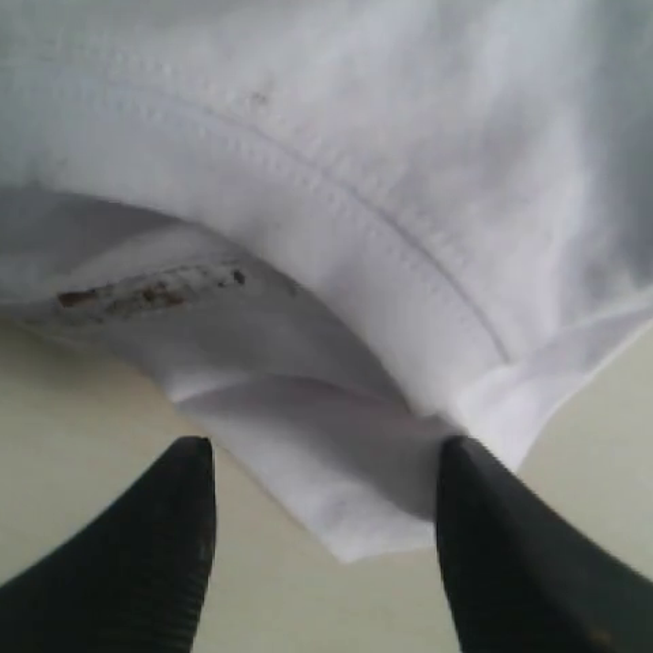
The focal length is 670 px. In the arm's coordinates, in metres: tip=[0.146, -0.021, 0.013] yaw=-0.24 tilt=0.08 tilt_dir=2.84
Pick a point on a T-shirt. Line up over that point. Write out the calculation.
T-shirt: at (353, 476)
Spot straight below the gripper: (337, 431)
Offset right in the image ≈ 0.004 m
Offset up in the image ≈ -0.011 m
Image right, in the arm's axes = (cos(yaw), sin(yaw)) = (cos(-0.24), sin(-0.24)) = (0.971, -0.238)
Image up, in the arm's axes = (-sin(yaw), cos(yaw)) = (0.238, 0.971)
Move = offset right × image right + offset up × image up = 0.004 × (0.971, -0.238) + (-0.011) × (0.238, 0.971) = (0.001, -0.012) m
Goal = tip + move = (0.146, -0.021) + (0.001, -0.012) = (0.147, -0.033) m
Distance to move = √(0.001² + (-0.012)²) = 0.012 m
Already lined up (within 0.02 m)? 0.012 < 0.02, so yes
